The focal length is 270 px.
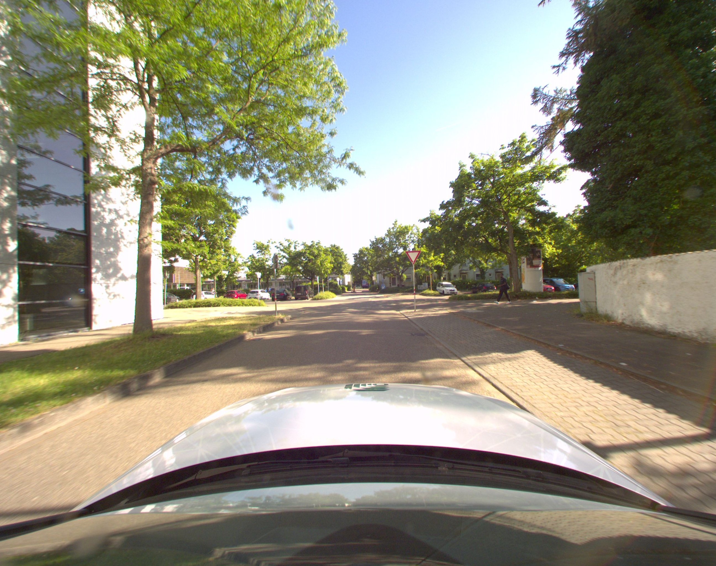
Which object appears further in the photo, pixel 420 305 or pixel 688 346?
pixel 420 305

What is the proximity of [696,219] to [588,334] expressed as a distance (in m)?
5.05

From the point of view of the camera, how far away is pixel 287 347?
6.86 metres

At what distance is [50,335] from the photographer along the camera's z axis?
9719mm

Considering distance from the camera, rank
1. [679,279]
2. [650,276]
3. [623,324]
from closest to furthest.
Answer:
[679,279]
[650,276]
[623,324]

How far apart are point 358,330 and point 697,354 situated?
7.21 meters

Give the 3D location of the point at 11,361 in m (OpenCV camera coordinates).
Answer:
(-7.88, 1.76, 6.00)

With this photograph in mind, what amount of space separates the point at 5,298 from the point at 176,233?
5.13 metres

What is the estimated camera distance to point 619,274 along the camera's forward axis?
23.8 ft

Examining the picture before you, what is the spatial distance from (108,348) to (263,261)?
37.5 metres

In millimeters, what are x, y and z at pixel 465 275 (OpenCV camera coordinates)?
(19748, -1174, 51823)

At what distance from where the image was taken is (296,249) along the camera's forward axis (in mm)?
42453

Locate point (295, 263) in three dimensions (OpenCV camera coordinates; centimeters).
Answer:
(-943, -242, 3733)

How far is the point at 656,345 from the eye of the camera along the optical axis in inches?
199

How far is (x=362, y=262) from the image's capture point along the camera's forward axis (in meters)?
73.0

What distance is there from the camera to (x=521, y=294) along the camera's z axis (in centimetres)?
1677

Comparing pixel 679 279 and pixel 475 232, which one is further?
pixel 475 232

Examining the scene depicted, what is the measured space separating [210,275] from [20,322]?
89.3 ft

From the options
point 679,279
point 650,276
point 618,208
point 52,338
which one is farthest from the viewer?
point 52,338

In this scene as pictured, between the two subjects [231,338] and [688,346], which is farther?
[231,338]

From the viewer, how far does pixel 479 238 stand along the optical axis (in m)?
18.3

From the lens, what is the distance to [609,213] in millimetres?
7701

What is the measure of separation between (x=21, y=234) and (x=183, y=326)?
518cm
